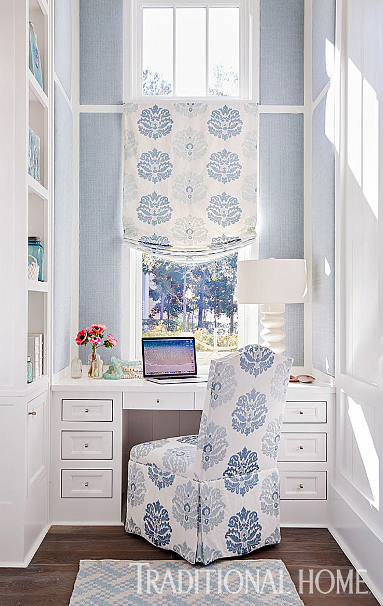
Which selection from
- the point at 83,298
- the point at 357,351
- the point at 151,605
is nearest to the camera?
the point at 151,605

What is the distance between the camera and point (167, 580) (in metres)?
2.55

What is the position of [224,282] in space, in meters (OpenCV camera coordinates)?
(0.23, -0.14, 3.97)

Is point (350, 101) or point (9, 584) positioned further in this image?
point (350, 101)

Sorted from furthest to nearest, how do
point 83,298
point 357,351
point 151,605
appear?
1. point 83,298
2. point 357,351
3. point 151,605

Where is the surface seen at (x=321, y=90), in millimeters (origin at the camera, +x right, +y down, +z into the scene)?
(787, -1286, 3561)

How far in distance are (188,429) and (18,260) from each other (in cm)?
169

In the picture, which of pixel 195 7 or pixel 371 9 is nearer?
pixel 371 9

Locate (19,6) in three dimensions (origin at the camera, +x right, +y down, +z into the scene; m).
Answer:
(-0.79, -1.36, 2.70)

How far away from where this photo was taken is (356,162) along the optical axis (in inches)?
114

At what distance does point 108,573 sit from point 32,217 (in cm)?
182

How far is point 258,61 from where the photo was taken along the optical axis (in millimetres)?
3879

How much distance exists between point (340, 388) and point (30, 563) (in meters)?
1.76

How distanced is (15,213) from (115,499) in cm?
163

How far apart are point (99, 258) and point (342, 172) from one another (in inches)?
64.9

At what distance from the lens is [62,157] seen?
3498mm

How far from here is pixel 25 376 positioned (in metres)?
2.70

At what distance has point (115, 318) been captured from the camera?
3.85 m

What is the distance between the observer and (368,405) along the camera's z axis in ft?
8.71

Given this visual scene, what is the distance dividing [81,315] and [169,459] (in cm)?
135

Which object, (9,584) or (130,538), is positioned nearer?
(9,584)

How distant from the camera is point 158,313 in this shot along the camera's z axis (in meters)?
3.96

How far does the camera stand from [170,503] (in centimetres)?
281
